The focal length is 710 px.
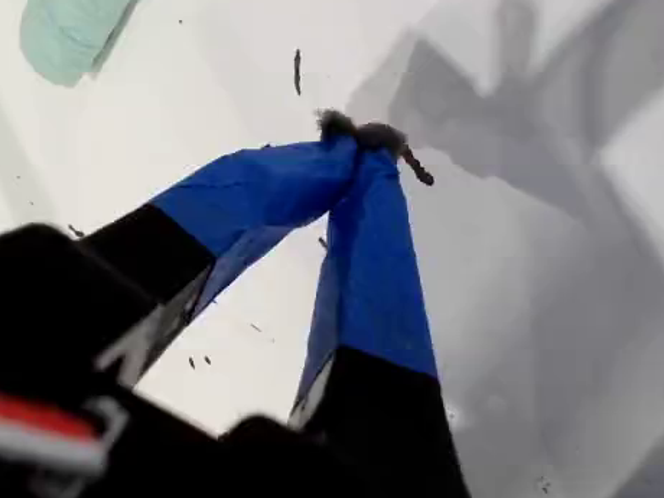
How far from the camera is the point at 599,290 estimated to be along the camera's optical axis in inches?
6.58

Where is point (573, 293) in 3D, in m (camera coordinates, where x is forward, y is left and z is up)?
(0.171, -0.058, -0.011)

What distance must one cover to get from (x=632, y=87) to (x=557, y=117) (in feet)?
0.058

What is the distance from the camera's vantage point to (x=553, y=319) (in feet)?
0.580

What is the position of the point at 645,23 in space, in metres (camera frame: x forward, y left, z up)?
(0.145, -0.065, 0.047)

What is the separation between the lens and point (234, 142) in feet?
0.771

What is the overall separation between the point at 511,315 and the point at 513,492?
52 millimetres

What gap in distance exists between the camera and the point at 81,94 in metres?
0.286

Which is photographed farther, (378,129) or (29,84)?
(29,84)

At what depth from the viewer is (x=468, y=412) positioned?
0.202 metres

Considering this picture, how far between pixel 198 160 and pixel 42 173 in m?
0.110

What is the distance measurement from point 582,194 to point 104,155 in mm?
195

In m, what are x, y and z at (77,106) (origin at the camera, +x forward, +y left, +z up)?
(0.290, 0.104, 0.059)

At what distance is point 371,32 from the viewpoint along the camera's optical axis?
7.44 inches

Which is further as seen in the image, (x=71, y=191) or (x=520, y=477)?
(x=71, y=191)

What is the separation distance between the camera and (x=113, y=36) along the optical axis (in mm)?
264

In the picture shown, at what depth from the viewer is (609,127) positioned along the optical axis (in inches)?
6.12

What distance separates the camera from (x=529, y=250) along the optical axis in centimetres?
17.6

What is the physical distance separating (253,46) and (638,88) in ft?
0.383

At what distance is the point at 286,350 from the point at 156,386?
0.087 m
